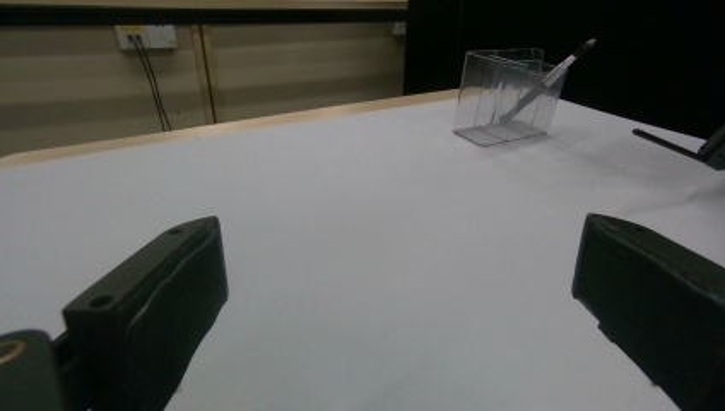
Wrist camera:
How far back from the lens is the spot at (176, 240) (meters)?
About 0.077m
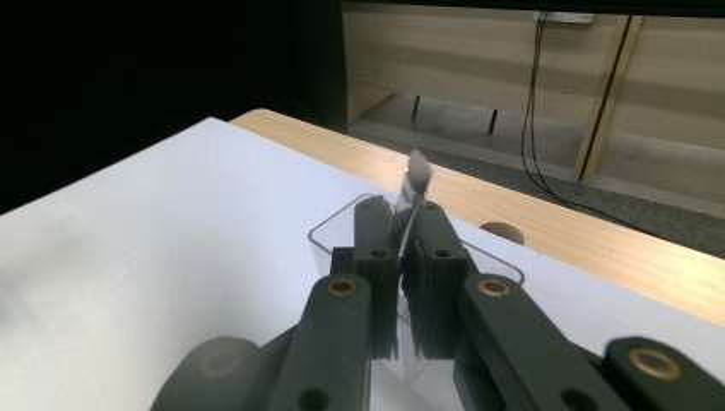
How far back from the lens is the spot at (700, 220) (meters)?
About 1.273m
